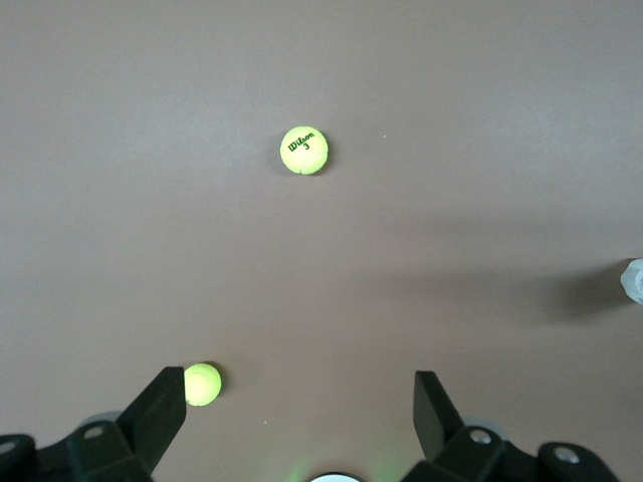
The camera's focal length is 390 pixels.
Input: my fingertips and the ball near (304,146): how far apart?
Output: 42.8 centimeters
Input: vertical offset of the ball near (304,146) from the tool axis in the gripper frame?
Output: up: 16.7 centimeters
